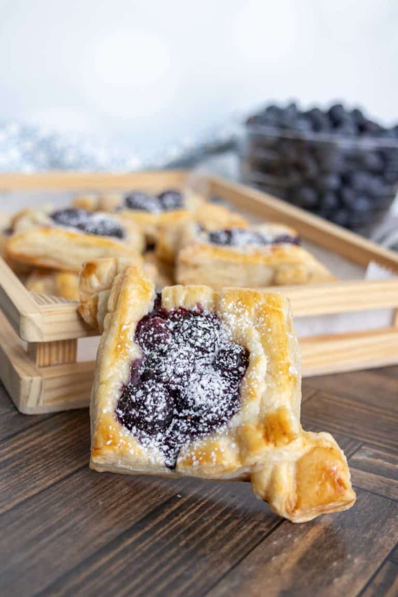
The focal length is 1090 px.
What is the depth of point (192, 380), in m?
0.41
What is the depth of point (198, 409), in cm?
40.2
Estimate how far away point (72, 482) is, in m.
0.42
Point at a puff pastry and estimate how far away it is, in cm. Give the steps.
Location: (209, 396)
Edge pixels: (90, 288), (352, 503)
Size in pixels = √((352 − 90)² + (503 − 288)²) = 339 px
True size ≈ 12.5 cm
Distance = focal length × true size / size in pixels = 1090 × 12.5 / 339 = 40.2 cm
